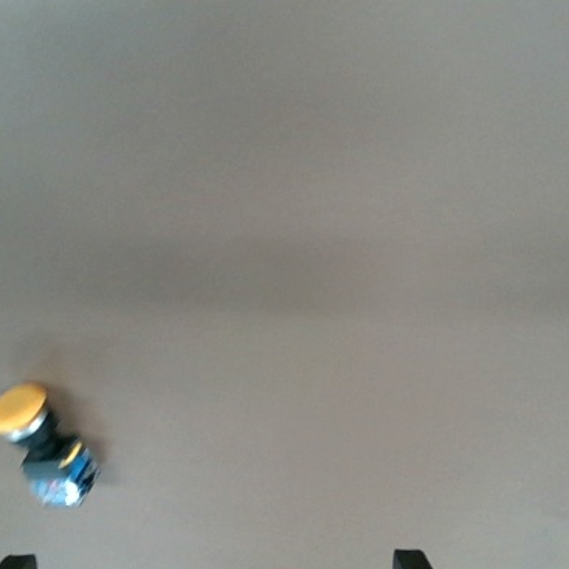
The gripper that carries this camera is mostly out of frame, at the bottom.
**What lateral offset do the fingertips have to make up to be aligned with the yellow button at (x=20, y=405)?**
Left by 14.0 centimeters

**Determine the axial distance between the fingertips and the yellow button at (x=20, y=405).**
21.5 centimeters

